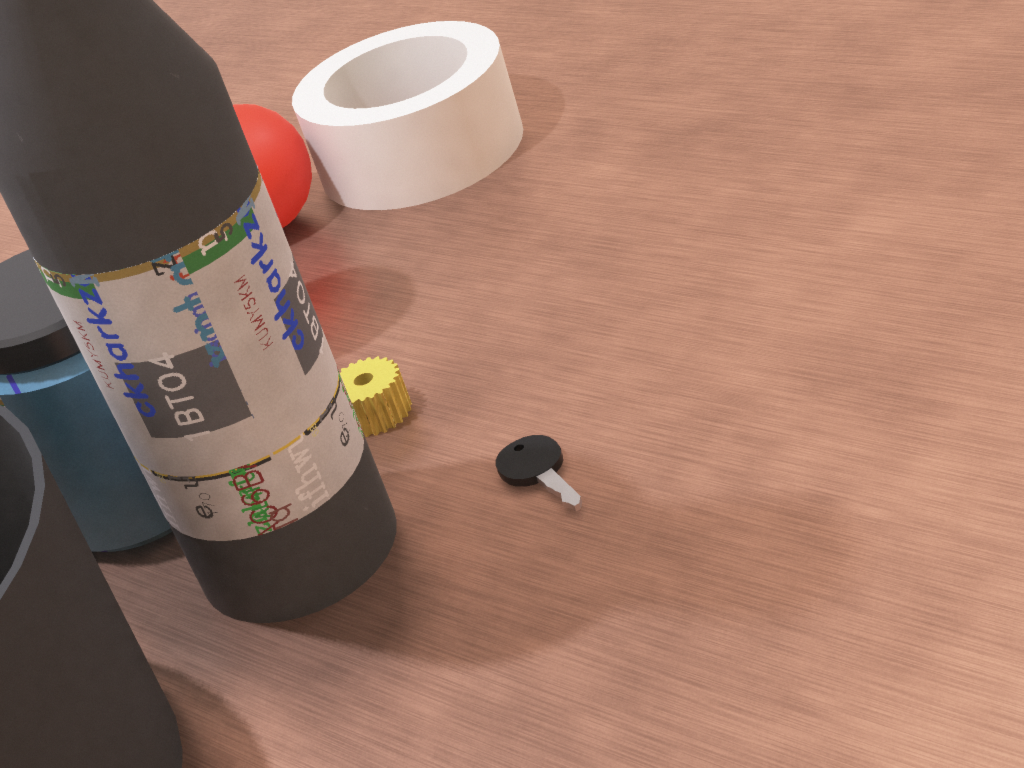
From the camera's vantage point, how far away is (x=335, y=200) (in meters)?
0.812

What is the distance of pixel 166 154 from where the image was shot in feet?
1.527

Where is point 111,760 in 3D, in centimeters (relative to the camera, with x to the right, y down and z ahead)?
(-11.7, 11.0, 46.7)

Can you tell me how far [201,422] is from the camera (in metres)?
0.512

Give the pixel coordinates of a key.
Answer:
(536, 467)

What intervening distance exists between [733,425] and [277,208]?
0.288 metres

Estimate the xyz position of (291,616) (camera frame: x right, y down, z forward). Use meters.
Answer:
(-0.078, 0.082, 0.562)

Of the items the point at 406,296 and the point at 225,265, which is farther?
the point at 406,296

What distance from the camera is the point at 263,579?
0.551m

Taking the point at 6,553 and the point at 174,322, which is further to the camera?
the point at 6,553

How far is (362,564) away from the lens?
22.26 inches

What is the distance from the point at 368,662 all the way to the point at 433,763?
0.055m

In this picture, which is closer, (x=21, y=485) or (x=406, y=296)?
(x=21, y=485)

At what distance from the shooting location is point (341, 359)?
2.269 feet

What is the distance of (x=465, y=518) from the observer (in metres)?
0.583

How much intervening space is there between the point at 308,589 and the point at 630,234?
0.797 ft

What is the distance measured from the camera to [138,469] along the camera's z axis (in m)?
0.597

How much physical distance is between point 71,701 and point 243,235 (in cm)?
14.8
